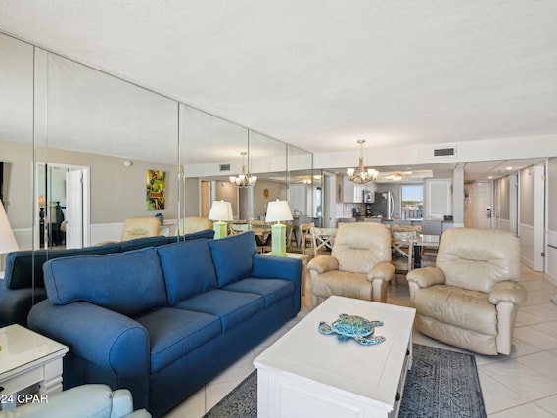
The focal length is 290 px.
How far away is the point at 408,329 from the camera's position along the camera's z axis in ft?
6.26

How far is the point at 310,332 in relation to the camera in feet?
6.16

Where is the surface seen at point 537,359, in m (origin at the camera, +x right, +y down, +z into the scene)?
(2.09, 1.22, 2.28)

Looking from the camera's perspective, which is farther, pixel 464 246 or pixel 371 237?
pixel 371 237

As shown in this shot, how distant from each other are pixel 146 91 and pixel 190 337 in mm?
2284

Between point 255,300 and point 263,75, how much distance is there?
74.1 inches

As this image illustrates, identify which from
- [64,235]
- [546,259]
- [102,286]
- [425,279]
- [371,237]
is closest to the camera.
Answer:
[102,286]

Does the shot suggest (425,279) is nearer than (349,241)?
Yes

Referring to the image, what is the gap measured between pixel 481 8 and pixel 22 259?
3133 millimetres

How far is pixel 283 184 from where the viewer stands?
212 inches

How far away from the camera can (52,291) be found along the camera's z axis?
1762 millimetres

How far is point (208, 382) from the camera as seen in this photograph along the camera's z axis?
2.09 m

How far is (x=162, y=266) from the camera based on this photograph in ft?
7.85

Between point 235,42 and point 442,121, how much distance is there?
118 inches

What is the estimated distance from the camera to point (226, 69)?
238 cm

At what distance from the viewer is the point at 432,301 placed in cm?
253

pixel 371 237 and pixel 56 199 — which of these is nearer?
pixel 56 199

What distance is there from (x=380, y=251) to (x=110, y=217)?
2803mm

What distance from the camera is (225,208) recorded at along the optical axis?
152 inches

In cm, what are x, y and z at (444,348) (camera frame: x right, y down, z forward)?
(144, 120, 248)

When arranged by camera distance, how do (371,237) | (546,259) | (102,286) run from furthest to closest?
(546,259) > (371,237) > (102,286)

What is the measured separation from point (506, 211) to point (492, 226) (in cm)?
175

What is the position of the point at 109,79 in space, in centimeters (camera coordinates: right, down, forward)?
(-145, -111, 259)
